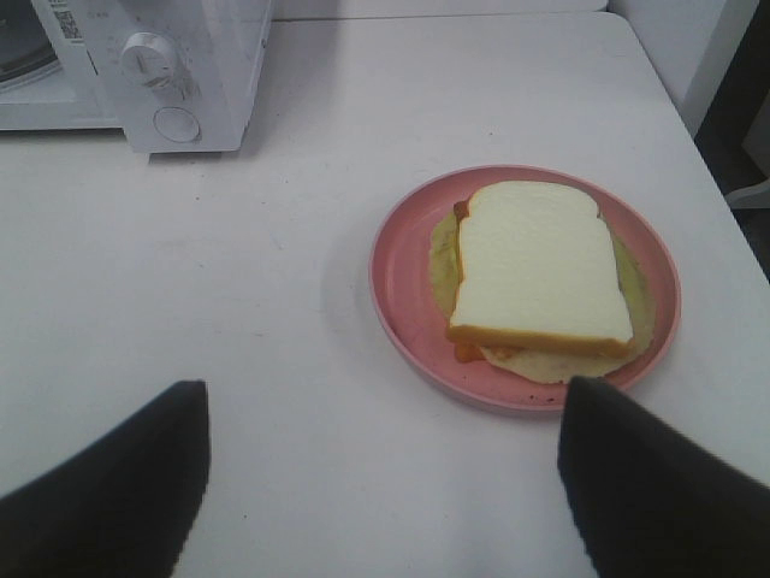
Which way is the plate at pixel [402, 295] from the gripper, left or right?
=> right
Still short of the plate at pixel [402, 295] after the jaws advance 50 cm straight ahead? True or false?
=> false
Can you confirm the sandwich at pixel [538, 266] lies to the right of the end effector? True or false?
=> true
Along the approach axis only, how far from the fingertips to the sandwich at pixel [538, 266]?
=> 25.6 cm
